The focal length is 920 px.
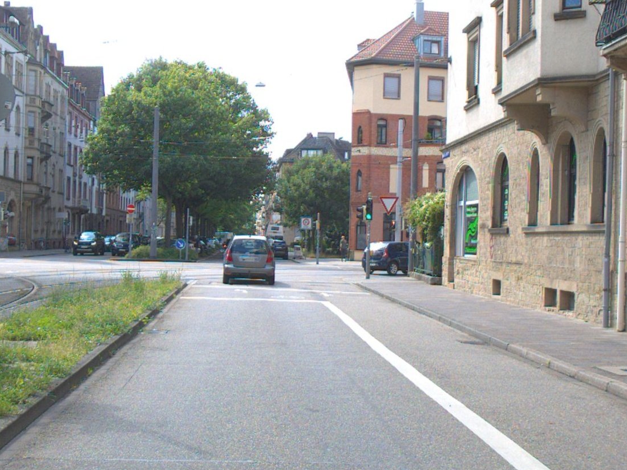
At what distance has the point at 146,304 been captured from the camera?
17929 millimetres

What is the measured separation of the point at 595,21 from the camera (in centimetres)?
1816

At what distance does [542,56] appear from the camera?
60.8 ft

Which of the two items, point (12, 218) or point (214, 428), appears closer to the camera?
point (214, 428)

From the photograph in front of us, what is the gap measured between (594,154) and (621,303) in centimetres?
324

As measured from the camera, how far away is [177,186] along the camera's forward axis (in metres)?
66.3

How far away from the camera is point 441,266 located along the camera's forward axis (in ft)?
103

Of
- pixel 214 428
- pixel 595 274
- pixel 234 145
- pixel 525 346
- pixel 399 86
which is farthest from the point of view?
pixel 234 145

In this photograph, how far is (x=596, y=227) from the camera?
1791 centimetres

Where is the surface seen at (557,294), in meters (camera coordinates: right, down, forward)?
(5.29, 1.22, 20.33)

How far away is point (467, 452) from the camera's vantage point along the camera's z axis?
690 cm

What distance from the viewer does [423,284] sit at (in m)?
31.3

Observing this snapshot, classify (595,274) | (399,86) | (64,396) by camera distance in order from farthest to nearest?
(399,86) > (595,274) > (64,396)

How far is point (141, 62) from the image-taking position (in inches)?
3116

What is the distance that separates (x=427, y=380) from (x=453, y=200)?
67.9 feet

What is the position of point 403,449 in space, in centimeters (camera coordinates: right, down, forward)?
(68, 154, 697)

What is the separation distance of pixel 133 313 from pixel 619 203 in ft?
29.3

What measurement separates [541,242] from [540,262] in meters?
0.43

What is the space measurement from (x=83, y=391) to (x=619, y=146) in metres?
11.6

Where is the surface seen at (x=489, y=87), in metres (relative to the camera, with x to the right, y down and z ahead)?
(4.94, -3.94, 26.19)

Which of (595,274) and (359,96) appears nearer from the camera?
(595,274)

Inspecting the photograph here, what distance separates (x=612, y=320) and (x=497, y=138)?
9076 millimetres
